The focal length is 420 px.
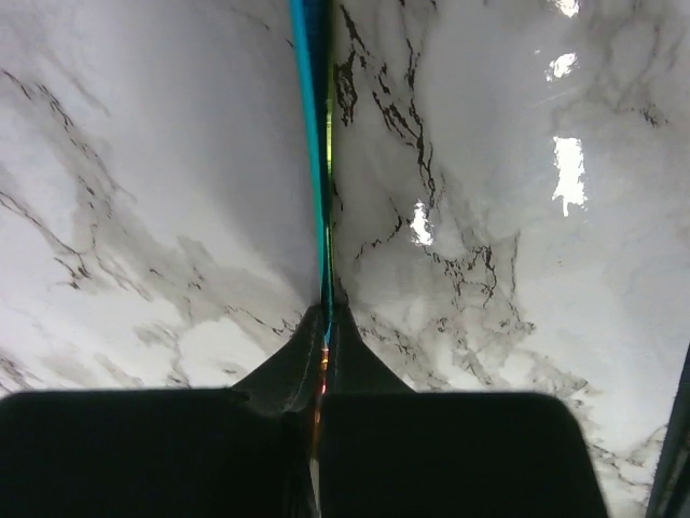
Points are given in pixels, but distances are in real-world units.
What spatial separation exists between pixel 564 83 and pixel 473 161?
0.99 inches

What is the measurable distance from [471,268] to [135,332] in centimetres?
13.3

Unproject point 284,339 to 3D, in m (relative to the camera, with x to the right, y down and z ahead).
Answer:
(-0.025, 0.030, 0.165)

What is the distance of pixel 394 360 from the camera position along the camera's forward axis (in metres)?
0.169

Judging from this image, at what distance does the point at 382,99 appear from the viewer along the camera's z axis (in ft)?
0.316

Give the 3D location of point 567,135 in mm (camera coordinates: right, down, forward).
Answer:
(52, -29, 99)

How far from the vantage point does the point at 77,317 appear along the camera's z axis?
16.7 centimetres

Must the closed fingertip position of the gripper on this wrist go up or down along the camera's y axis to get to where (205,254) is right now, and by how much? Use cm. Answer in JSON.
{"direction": "up", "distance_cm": 2.2}

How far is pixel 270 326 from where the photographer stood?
6.27 inches

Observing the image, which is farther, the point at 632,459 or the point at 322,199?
the point at 632,459

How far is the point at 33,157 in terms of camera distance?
11.5 cm

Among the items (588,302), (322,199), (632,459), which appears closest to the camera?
(322,199)

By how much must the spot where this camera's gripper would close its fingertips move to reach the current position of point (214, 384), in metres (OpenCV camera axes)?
(-0.055, 0.037, 0.045)

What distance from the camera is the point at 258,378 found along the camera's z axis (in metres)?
0.085

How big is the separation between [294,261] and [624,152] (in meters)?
0.094

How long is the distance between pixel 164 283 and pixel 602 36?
14.2 cm

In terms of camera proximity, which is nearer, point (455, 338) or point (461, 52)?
point (461, 52)

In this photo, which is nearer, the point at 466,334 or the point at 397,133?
the point at 397,133

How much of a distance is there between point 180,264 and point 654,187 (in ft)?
0.456

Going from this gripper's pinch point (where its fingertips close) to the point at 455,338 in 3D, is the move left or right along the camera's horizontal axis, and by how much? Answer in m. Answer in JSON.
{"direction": "right", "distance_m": 0.046}

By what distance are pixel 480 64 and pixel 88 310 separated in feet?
0.524

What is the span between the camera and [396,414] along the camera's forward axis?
1.28 inches

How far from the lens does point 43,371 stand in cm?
20.0

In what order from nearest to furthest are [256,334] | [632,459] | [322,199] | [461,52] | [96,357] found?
[461,52] → [322,199] → [256,334] → [96,357] → [632,459]

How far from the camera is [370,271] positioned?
5.32 inches

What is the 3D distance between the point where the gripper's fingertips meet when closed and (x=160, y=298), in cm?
6.3

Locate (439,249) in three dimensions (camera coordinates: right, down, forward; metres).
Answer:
(0.027, -0.003, 0.126)
